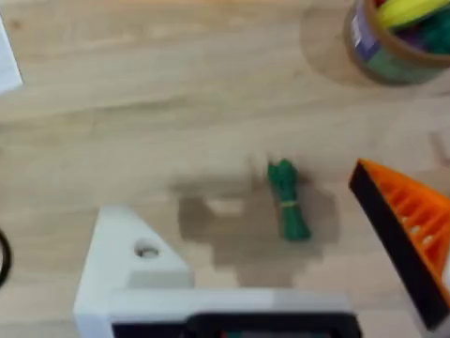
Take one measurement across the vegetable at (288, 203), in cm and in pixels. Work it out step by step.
True span ≈ 10.2 cm
Edges: (279, 160), (296, 240)
Apparent span = √((296 − 279)² + (240 − 160)²) = 82 px
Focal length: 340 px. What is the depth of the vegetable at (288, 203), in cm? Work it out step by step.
Depth = focal length × true span ÷ apparent span = 340 × 10.2 ÷ 82 = 42.3 cm
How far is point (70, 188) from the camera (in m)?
0.46
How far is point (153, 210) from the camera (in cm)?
44.5
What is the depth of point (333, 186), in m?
0.43
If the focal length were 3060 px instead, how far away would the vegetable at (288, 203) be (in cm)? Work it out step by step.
Depth = focal length × true span ÷ apparent span = 3060 × 10.2 ÷ 82 = 380.6 cm
